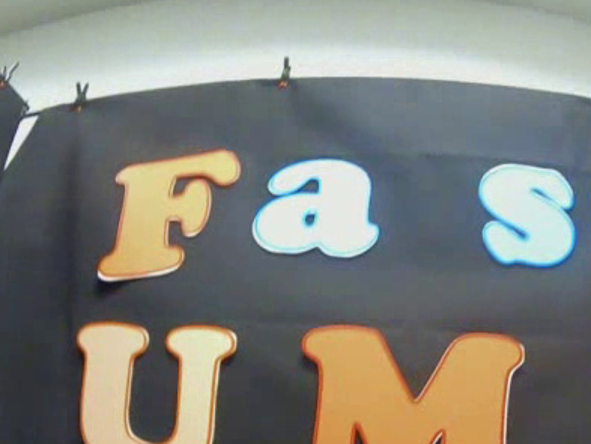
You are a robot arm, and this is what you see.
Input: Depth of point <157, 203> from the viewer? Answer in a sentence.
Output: It's about 972 mm away.
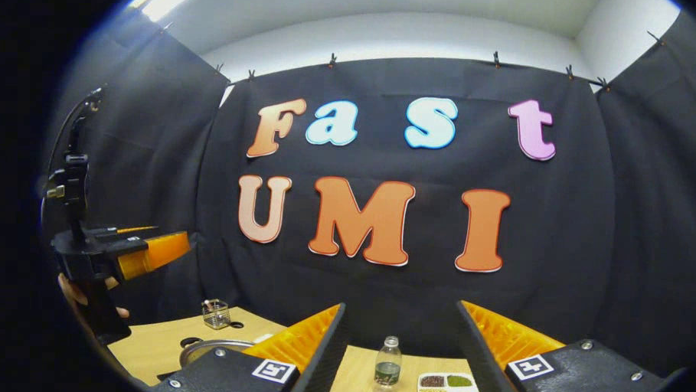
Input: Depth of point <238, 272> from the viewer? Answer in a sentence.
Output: It's about 1025 mm away.
